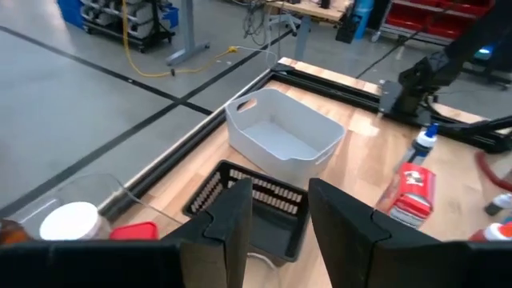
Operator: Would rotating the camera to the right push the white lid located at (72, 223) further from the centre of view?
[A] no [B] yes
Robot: [B] yes
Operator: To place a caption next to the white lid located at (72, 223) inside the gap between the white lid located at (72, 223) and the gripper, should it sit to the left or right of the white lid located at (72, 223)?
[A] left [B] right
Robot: [B] right
